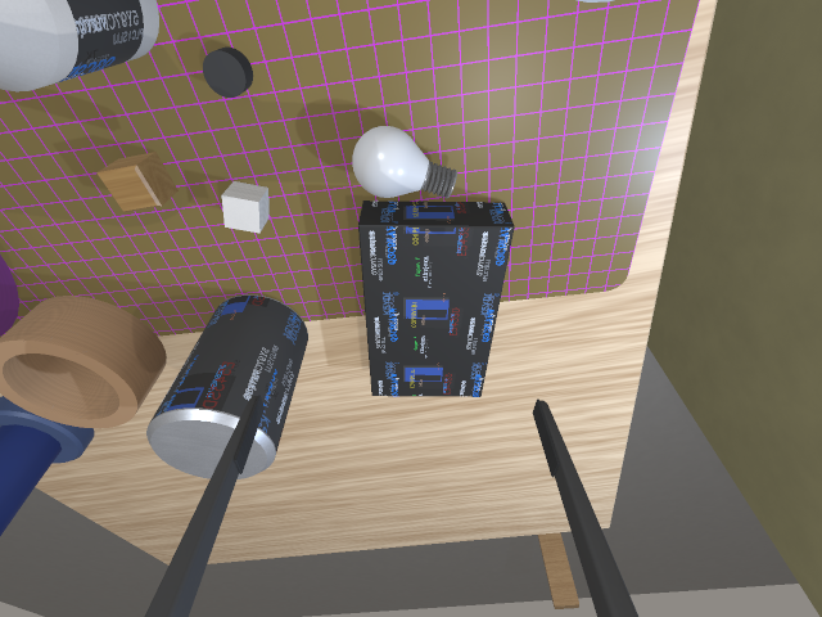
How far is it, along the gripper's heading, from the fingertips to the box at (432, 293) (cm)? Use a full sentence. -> Measured along the approach axis, the fingertips are short of the box at (432, 293) by 11.7cm.
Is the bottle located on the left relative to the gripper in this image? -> Yes.
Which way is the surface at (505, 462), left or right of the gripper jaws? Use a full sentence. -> With the gripper as reference, the surface at (505, 462) sits to the right.
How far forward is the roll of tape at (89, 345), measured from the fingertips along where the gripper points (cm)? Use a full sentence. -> Projected onto the approach axis, the distance from the fingertips to the roll of tape comes to 11.3cm.
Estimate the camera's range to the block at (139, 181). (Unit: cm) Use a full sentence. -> The distance from the camera to the block at (139, 181) is 22.1cm.
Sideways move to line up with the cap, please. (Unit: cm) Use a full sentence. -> The off-center distance of the cap from the gripper centerline is 8.5cm to the left.
